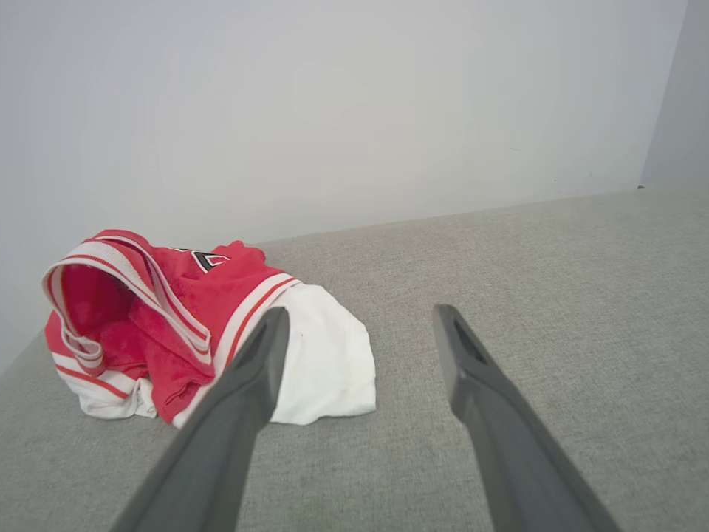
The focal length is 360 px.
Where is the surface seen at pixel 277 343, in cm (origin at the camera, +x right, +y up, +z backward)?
(-1.9, -1.9, -9.0)

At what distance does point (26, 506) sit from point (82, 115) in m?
0.467

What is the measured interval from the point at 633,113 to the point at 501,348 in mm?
581

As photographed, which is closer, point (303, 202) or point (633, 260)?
point (633, 260)

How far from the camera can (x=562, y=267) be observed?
0.288 meters

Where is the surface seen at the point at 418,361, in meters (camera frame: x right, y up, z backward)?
(0.042, -0.062, -0.237)

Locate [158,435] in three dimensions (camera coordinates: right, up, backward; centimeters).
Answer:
(-12.4, -10.7, -23.3)

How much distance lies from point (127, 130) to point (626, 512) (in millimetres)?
630

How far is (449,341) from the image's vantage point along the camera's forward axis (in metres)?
0.087

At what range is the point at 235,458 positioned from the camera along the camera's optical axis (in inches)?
2.70

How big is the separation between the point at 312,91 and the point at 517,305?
0.404m

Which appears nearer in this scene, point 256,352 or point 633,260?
point 256,352

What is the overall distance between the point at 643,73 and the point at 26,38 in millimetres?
860

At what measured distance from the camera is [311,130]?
527 mm

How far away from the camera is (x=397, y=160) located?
1.852 ft

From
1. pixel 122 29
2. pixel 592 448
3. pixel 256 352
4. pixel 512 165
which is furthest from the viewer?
pixel 512 165

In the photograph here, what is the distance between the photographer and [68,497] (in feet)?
0.700

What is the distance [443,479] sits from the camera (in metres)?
0.180

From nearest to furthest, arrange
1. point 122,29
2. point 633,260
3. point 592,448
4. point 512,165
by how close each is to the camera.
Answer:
point 592,448 < point 633,260 < point 122,29 < point 512,165

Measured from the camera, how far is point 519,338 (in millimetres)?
237

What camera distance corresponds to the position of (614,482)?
0.166 m

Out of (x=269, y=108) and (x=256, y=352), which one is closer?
(x=256, y=352)
